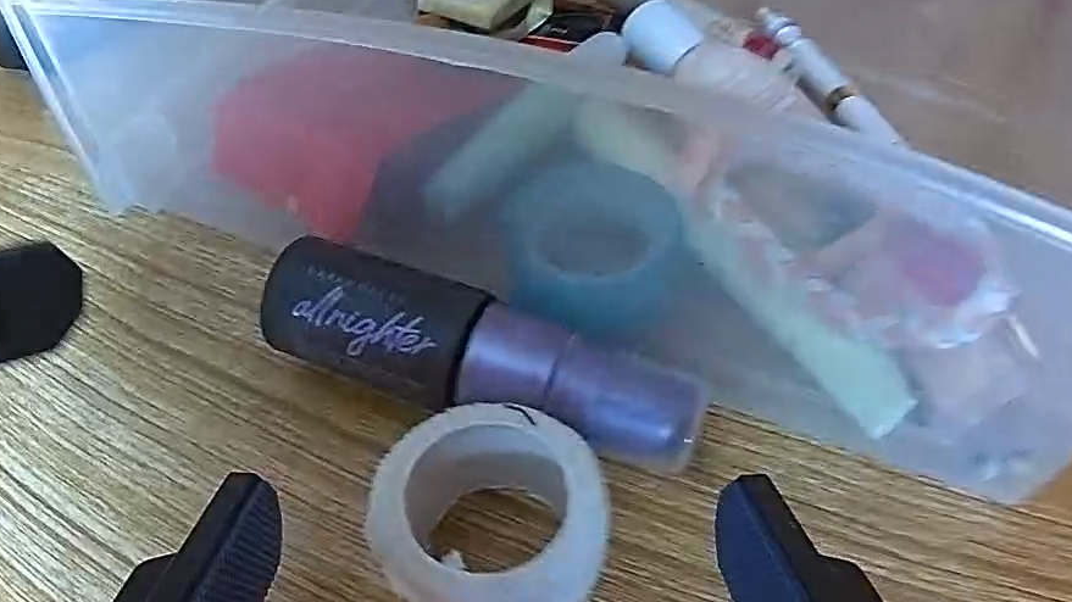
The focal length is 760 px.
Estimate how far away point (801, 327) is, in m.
0.12
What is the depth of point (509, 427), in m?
0.12
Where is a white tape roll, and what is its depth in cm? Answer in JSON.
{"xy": [464, 450], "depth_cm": 12.8}
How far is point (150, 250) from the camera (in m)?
0.20
